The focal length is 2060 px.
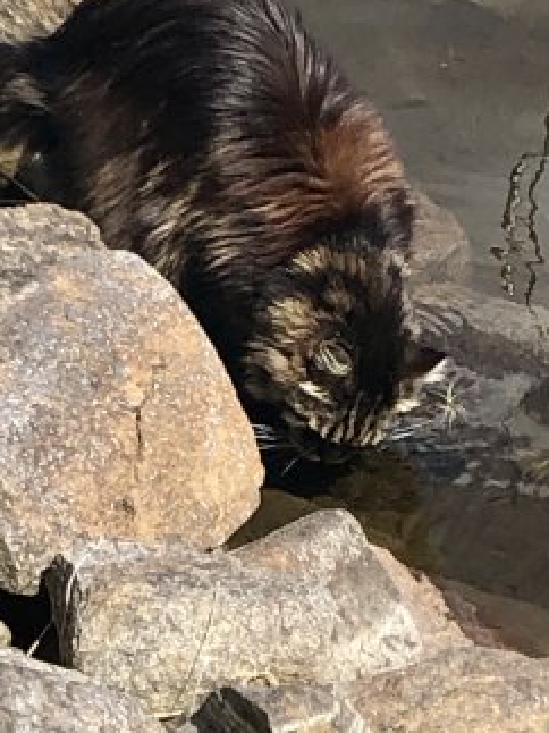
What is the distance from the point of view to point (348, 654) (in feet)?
14.4

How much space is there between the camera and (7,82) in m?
6.39

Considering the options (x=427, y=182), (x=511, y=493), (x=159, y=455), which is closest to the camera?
(x=159, y=455)

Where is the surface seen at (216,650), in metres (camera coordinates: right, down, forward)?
(-0.11, 0.56, 4.04)

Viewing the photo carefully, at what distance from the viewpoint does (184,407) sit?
485 cm

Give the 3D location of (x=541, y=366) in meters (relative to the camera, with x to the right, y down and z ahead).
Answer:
(0.78, 0.00, 6.07)

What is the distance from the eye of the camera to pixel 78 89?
6.34 m

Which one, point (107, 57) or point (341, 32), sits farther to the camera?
point (341, 32)

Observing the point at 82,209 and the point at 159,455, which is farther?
the point at 82,209

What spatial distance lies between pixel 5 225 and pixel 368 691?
1977 millimetres

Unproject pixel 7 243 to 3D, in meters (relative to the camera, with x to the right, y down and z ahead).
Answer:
(-0.70, -0.32, 5.44)

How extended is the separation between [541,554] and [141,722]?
182 cm

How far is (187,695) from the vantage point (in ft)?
13.2

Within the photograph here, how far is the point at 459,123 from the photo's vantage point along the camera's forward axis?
23.9 feet

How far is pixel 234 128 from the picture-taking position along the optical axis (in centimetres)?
616

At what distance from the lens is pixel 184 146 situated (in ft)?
20.3

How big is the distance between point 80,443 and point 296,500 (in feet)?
3.93

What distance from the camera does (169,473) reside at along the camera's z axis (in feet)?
15.7

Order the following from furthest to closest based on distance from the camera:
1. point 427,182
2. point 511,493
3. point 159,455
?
1. point 427,182
2. point 511,493
3. point 159,455

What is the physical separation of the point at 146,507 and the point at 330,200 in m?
1.69

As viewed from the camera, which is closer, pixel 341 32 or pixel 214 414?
pixel 214 414

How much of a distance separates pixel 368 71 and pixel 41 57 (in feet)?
5.18

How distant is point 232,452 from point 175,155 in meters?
1.44
